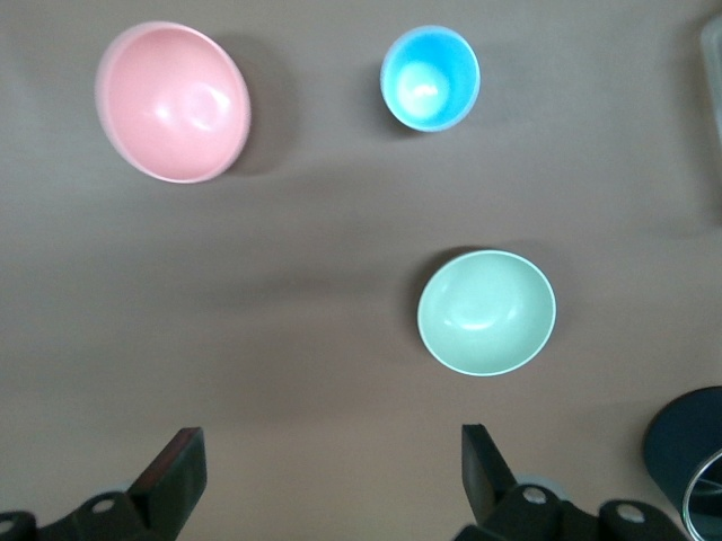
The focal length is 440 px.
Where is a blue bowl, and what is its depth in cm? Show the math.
Position in the image: (430, 70)
Endpoints: (394, 42), (466, 114)
Size in the image = √((466 − 394)² + (114 − 42)²) = 102 px
Physical size ≈ 8.9 cm
Depth = focal length × physical size ÷ size in the image = 440 × 8.9 ÷ 102 = 38.4 cm
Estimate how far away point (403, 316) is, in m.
0.499
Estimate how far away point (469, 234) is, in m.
0.468
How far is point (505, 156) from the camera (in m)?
0.441
